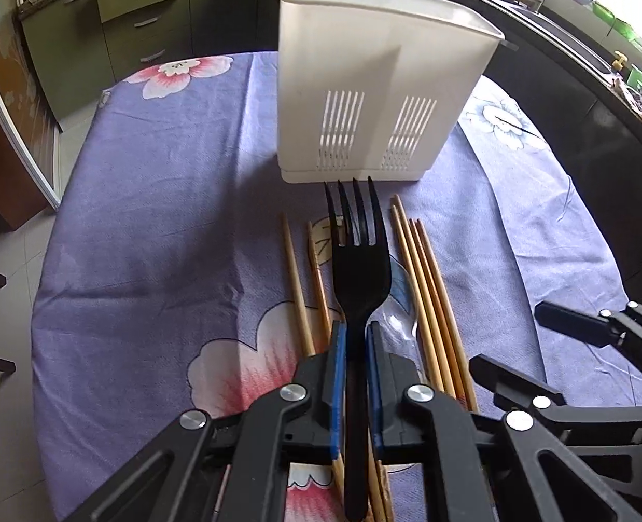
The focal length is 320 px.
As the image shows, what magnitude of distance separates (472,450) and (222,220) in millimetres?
227

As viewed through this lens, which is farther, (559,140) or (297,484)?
(559,140)

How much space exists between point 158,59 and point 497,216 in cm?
182.6

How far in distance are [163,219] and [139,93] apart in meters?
0.22

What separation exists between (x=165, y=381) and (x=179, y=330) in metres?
0.04

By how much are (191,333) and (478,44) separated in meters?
0.26

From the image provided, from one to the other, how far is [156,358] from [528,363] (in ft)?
0.90

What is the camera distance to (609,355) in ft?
0.69

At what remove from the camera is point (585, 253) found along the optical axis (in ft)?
0.87

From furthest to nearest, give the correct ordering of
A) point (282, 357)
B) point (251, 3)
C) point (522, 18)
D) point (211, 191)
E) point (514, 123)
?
point (251, 3) > point (522, 18) > point (514, 123) > point (211, 191) > point (282, 357)

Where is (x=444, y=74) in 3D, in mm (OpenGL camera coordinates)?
(77, 121, -169)

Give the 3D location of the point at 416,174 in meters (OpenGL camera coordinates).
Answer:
(0.085, 0.078, -0.270)

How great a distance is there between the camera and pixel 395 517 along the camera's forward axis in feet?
0.49

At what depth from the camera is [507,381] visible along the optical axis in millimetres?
119

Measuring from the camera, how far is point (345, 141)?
22.2 cm

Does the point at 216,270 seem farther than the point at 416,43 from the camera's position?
Yes

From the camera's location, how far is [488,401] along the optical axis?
0.626 ft

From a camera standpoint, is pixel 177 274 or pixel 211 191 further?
pixel 211 191

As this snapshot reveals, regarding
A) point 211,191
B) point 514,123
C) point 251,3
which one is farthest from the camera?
point 251,3

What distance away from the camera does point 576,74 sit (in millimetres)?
456

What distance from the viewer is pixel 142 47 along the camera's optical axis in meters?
1.18

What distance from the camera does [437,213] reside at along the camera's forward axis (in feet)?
0.87

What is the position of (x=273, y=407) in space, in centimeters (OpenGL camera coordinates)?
(-1.3, -3.7, -7.5)
